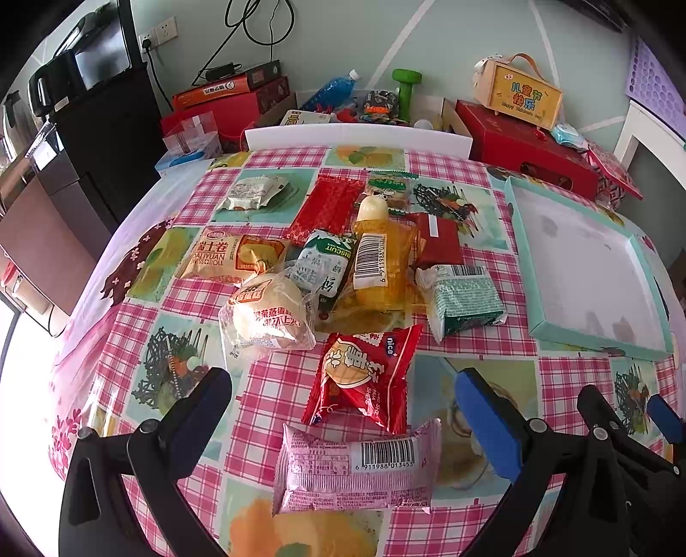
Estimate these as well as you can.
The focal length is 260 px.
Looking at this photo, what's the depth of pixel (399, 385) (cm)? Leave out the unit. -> 14.6
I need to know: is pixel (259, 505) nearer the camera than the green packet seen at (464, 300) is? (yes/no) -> Yes
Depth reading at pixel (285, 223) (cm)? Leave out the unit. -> 28.7
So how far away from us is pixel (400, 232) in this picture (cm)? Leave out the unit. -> 21.7
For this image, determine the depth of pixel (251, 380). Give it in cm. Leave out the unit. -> 19.2
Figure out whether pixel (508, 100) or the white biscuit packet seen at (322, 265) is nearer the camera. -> white biscuit packet seen at (322, 265)
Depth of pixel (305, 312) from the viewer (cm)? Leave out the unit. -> 16.8
